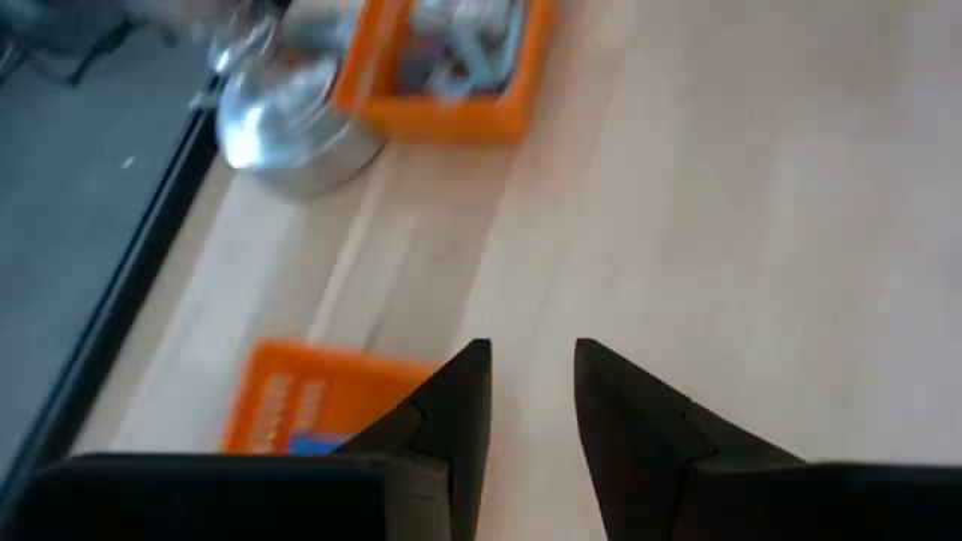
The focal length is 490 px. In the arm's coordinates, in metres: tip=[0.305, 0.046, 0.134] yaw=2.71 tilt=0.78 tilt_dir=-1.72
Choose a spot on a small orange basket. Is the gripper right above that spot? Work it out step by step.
Small orange basket: pixel (316, 391)
Spot straight below the gripper: (586, 423)
Offset right in the image ≈ -0.146 m
Offset up in the image ≈ 0.020 m
Image right, in the arm's axes = (cos(yaw), sin(yaw)) = (cos(2.71), sin(2.71)) = (-0.908, 0.418)
Image up, in the arm's axes = (-sin(yaw), cos(yaw)) = (-0.418, -0.908)
Move = offset right * image right + offset up * image up = -0.146 * (-0.908, 0.418) + 0.020 * (-0.418, -0.908) = (0.124, -0.079) m
Goal = tip + move = (0.305, 0.046) + (0.124, -0.079) = (0.429, -0.033) m
Length of the move = sqrt(0.124^2 + (-0.079)^2) = 0.147 m
Lined up (within 0.02 m)? 0.147 >= 0.02, so no
